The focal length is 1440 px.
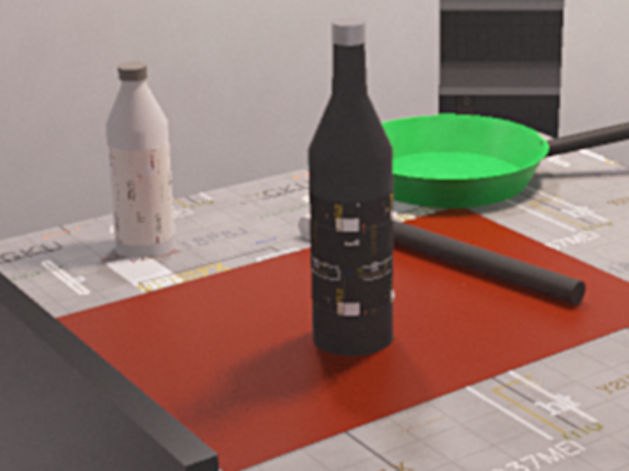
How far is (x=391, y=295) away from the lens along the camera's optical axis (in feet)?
4.30

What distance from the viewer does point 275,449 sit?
1.16 m

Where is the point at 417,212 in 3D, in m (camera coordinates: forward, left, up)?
(1.640, -0.118, 0.026)

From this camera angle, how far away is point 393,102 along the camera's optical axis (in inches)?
80.71

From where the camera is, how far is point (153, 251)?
1534 mm

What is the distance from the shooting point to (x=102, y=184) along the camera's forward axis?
183.3 cm

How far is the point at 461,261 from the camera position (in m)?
1.48

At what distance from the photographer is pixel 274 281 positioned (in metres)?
1.47

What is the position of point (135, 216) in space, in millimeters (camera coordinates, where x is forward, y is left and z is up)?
(1516, 187, 20)

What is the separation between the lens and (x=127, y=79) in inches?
58.21

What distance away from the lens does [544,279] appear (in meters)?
1.41

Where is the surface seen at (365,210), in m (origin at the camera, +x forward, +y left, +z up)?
(1.257, -0.044, 0.021)
